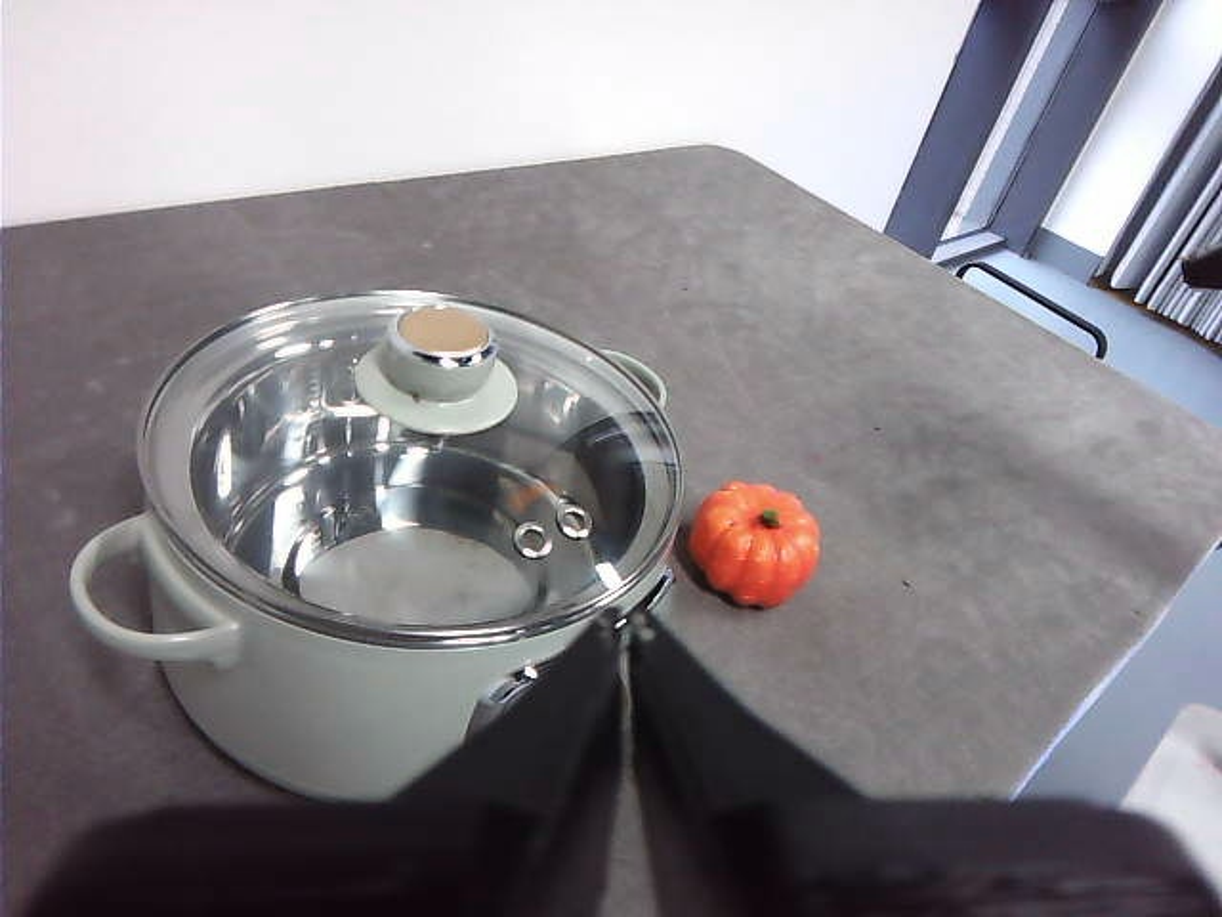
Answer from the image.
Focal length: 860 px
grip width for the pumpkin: 8.0cm
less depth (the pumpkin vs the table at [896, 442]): The pumpkin
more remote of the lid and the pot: The lid
